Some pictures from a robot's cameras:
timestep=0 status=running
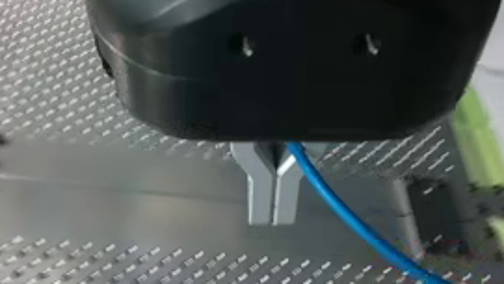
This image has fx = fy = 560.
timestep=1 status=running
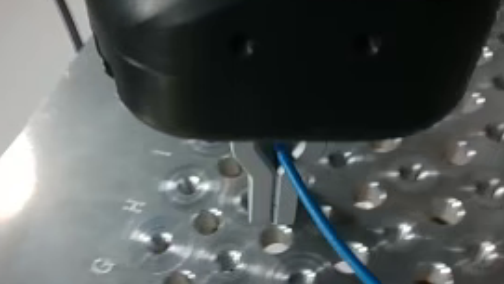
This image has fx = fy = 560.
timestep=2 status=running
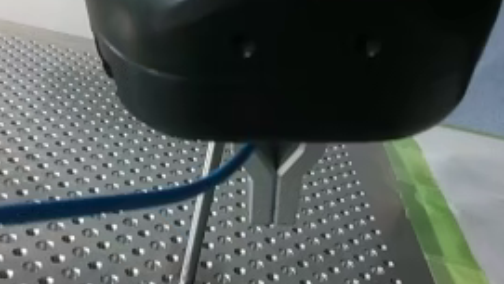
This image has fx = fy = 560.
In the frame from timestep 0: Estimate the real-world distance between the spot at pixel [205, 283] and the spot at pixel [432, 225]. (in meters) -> 0.244 m
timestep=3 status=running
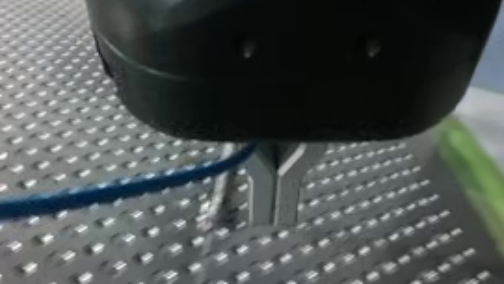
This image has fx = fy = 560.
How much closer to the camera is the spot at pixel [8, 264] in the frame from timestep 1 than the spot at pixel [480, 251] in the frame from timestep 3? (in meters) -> 0.146 m
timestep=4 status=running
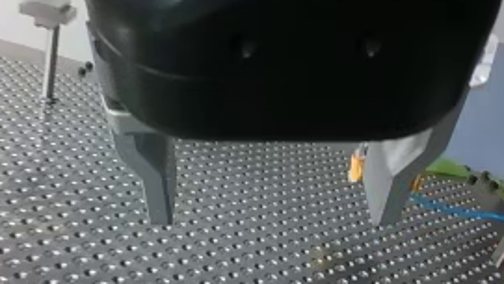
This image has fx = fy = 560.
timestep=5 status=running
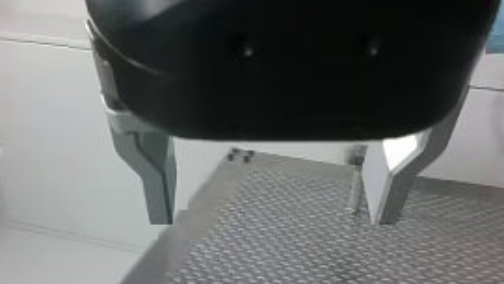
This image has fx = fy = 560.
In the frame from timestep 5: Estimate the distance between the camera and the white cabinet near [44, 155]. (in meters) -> 1.847 m
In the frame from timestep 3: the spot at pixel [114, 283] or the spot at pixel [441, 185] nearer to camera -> the spot at pixel [114, 283]
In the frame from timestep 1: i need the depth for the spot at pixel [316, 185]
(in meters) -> 0.160 m
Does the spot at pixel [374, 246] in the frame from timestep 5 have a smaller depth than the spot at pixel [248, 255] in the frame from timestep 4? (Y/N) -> N
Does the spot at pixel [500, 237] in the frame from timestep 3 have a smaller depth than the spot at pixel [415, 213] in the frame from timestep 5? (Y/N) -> Y
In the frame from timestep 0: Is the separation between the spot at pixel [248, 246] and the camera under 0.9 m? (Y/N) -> Y
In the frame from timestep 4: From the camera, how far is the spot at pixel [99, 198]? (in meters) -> 0.475 m
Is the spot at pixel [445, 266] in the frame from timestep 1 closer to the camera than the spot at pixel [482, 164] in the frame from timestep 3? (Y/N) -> Y
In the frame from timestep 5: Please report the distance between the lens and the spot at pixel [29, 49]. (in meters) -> 1.698 m
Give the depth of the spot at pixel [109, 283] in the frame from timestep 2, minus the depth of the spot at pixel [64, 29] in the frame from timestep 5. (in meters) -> -1.445 m
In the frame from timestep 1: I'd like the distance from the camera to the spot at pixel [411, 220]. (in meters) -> 0.150 m
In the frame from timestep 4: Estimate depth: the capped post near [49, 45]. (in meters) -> 0.592 m
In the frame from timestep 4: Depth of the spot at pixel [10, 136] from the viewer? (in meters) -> 0.527 m
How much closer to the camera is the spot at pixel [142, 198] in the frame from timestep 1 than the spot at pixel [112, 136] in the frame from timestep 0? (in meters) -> 0.422 m
